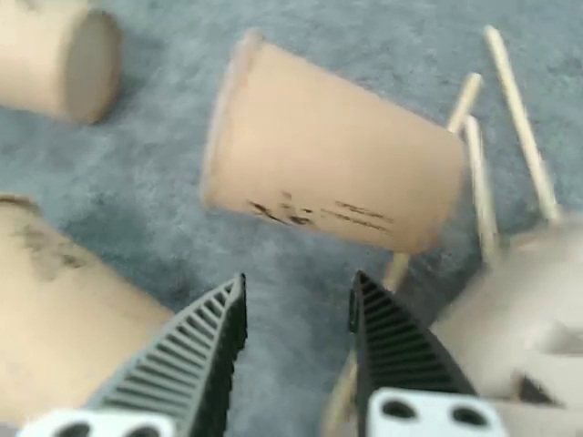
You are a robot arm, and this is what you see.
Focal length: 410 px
* **measured depth of the paper cup at <337, 177>:** 141 millimetres
* **distance from camera to the spot at pixel <111, 193>:** 200 millimetres
* **range delta the spot at pixel <466, 82> minus the spot at pixel <373, 330>:** 120 millimetres
* **the spot at pixel <117, 313> depth estimate:** 137 millimetres
* **the spot at pixel <130, 157> rearward offset from the spot at pixel <154, 420>:** 135 millimetres
* **camera depth of the spot at pixel <442, 208>:** 146 millimetres
* **the spot at pixel <373, 330> distance from the paper cup at <337, 177>:** 57 millimetres
